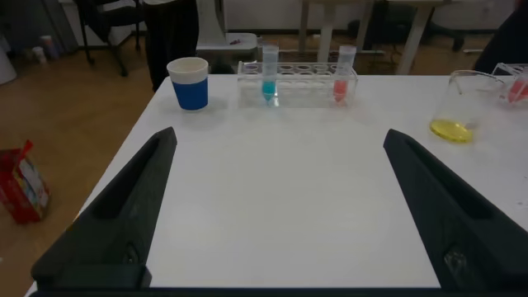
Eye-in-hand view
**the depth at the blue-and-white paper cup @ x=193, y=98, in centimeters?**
52.7 cm

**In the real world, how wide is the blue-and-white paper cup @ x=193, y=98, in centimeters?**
6.5 cm

